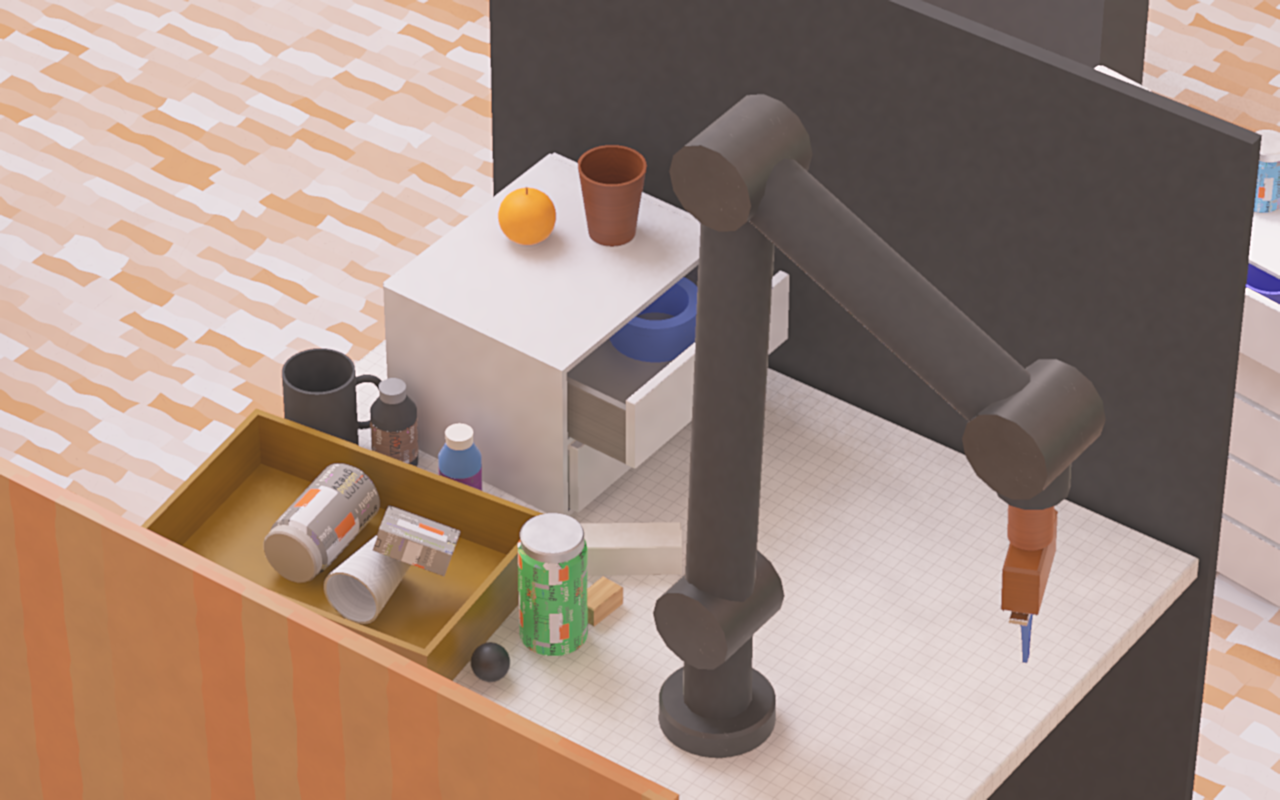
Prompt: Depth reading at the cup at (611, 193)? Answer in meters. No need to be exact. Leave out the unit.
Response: 5.3

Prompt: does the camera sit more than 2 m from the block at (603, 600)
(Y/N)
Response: Y

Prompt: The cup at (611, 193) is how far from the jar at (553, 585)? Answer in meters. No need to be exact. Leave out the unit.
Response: 0.5

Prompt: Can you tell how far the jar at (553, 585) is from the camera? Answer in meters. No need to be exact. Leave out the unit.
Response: 5.0

